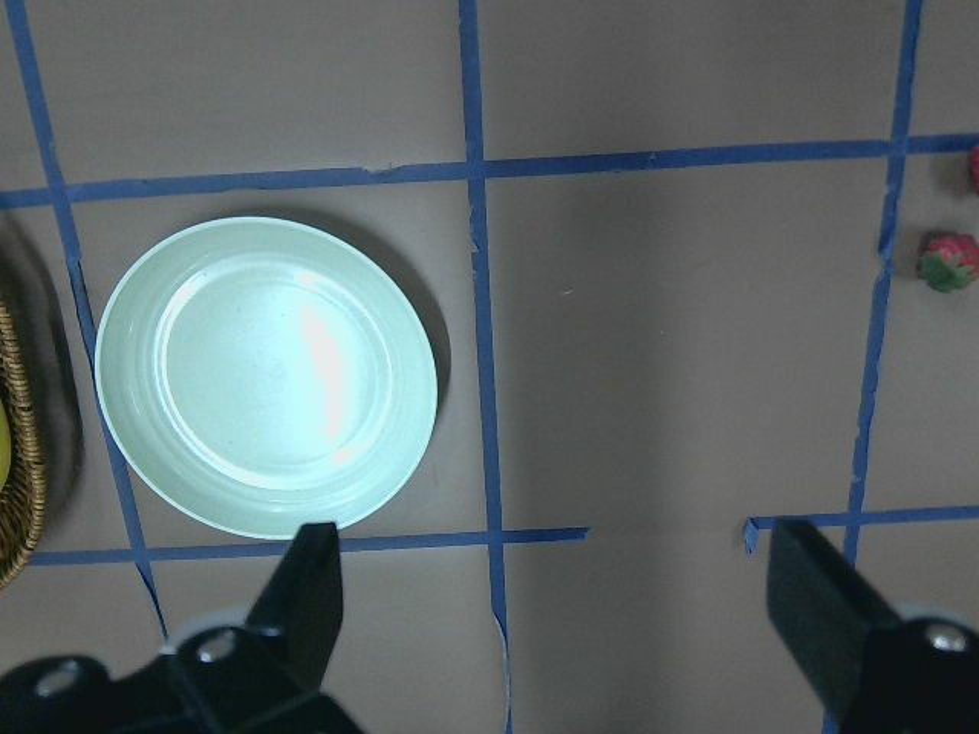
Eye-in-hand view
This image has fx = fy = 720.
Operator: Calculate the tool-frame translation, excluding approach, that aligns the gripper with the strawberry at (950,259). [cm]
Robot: Move the gripper 23.0cm to the right and 4.7cm up.
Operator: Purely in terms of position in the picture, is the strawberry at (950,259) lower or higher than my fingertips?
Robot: In the picture, the strawberry at (950,259) appears higher than the fingertips.
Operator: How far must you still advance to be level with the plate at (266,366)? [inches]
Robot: 10.6in in the pointing direction.
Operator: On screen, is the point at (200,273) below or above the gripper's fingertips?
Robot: In the picture, the point at (200,273) is above the gripper's fingertips.
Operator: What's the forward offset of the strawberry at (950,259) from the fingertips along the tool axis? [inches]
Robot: It's 10.0in.
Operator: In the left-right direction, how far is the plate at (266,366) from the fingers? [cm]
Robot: Should be 15.8cm to the left.
